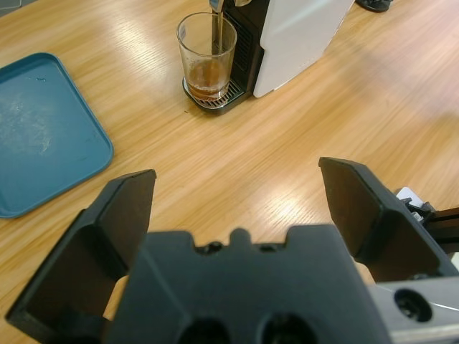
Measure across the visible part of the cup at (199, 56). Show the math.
Physical size ≈ 6.4 cm
Edges: (181, 56), (232, 56)
Size in the image = 232 − 181 = 51 px
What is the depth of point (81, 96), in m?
0.320
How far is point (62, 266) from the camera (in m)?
0.062
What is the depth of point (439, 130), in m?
0.407
